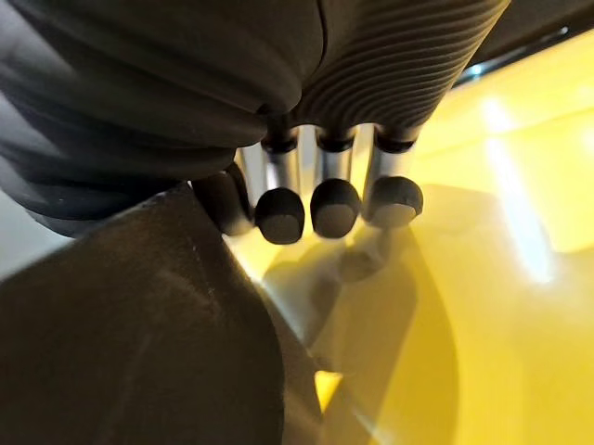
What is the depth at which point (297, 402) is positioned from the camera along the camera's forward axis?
3.52 inches

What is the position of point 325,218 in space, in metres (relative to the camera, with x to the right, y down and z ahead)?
(0.014, -0.006, 0.108)

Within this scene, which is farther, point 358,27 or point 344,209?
point 344,209

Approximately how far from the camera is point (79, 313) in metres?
0.045

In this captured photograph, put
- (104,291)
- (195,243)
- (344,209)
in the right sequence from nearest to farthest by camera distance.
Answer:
1. (104,291)
2. (195,243)
3. (344,209)

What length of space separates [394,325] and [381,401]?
26 millimetres

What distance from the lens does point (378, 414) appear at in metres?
0.094

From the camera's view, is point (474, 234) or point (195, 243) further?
point (474, 234)

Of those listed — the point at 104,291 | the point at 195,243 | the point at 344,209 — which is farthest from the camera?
the point at 344,209

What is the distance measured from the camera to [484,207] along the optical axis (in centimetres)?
11.7

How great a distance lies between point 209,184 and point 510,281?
0.102 meters

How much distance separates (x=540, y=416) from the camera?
6.7 centimetres

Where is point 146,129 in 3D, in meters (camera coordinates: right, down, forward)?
(-0.024, -0.017, 0.047)

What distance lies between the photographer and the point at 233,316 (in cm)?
8.3

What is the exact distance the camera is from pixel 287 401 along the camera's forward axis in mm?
86

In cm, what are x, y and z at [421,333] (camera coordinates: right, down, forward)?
(4.5, 3.4, 9.6)

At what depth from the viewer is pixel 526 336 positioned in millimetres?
81

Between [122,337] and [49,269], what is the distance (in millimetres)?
16

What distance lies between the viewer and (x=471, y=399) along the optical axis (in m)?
0.077

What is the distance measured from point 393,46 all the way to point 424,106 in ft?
0.088

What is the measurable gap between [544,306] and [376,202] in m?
0.061

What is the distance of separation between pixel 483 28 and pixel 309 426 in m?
0.118

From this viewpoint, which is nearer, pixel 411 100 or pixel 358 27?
pixel 358 27
